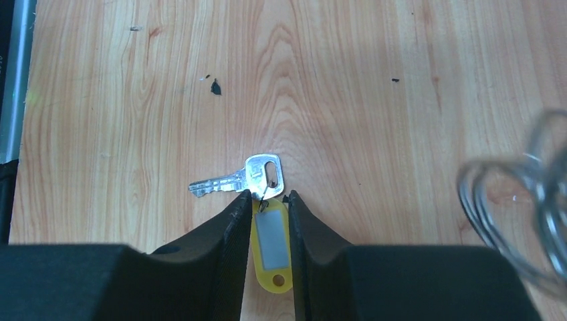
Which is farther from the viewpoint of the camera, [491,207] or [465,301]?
[491,207]

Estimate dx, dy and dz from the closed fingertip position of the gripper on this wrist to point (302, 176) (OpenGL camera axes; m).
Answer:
(0.018, 0.010, -0.005)

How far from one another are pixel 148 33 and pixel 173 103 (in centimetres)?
5.1

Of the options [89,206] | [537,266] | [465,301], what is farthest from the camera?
[89,206]

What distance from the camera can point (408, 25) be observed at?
0.16 m

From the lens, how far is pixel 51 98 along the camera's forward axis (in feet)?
0.60

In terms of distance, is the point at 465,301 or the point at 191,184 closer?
the point at 465,301

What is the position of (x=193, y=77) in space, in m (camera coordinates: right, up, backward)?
(-0.052, 0.049, -0.172)

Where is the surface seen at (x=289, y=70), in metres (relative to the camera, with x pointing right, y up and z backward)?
(0.005, 0.050, -0.165)

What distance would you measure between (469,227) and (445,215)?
0.039 ft

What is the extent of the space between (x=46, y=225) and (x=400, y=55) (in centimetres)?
22.7

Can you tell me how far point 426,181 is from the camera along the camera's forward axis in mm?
146

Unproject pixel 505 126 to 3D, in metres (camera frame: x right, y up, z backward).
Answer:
(0.115, 0.017, -0.145)

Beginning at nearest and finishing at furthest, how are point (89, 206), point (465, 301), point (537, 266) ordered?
point (465, 301)
point (537, 266)
point (89, 206)

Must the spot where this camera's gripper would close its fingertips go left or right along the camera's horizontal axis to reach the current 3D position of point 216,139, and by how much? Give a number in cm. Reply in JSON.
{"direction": "left", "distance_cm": 3.0}

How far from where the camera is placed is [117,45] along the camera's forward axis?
18.2 centimetres

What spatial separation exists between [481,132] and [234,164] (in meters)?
0.13

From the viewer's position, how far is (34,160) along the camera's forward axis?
0.18 m

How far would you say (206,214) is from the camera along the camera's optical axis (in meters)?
0.16

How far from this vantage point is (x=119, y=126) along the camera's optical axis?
0.17m

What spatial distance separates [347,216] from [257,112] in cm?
7.5

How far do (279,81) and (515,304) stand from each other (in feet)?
0.49

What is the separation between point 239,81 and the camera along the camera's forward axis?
0.550 ft

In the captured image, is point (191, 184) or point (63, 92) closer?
point (191, 184)

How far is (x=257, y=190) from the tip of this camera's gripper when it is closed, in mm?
9

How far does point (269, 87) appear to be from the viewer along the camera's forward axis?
0.17 metres

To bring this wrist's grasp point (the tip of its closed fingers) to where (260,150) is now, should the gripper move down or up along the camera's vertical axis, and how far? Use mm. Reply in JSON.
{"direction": "up", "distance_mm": 24}
